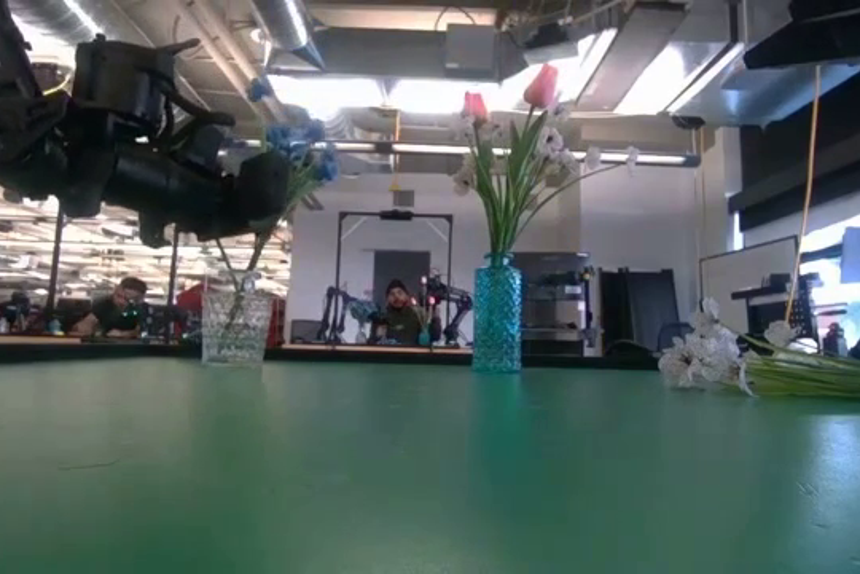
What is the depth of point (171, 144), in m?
0.51
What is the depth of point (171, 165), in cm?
46.2
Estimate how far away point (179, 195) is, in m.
0.47
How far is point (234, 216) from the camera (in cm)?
52.8
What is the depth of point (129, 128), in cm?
43.9
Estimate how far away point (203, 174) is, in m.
0.50
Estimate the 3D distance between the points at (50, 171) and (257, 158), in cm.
16.2
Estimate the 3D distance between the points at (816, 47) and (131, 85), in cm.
50.7
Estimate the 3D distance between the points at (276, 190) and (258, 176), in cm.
2.2
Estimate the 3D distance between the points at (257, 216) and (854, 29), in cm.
47.8
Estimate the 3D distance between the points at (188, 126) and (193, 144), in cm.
3.0
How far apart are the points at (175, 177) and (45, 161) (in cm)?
9.3
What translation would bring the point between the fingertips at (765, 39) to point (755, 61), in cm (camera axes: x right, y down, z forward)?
1.7, -0.3, 3.7
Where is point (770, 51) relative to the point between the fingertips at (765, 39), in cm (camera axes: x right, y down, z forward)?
2.4, -0.8, 3.4
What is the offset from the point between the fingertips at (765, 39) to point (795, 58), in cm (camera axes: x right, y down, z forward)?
4.0, -0.3, 3.2
